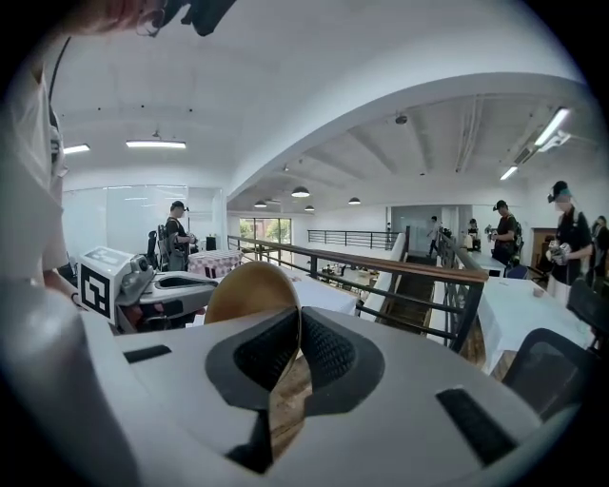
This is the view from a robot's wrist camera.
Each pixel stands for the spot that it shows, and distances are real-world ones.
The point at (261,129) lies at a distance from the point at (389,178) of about 5156 mm.
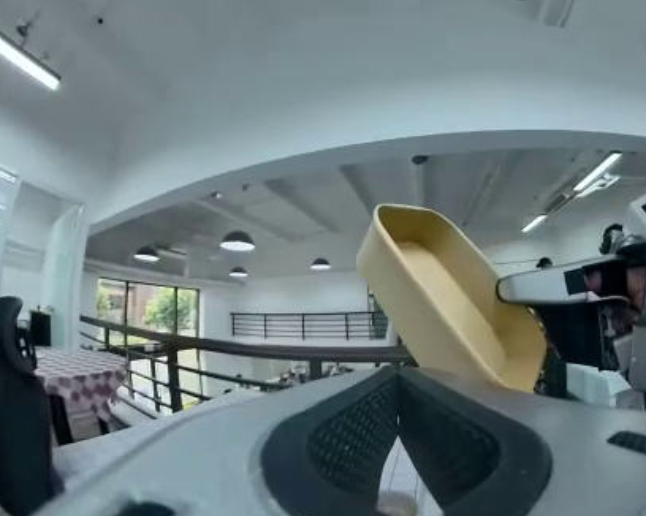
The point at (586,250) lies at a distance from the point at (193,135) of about 6586 mm.
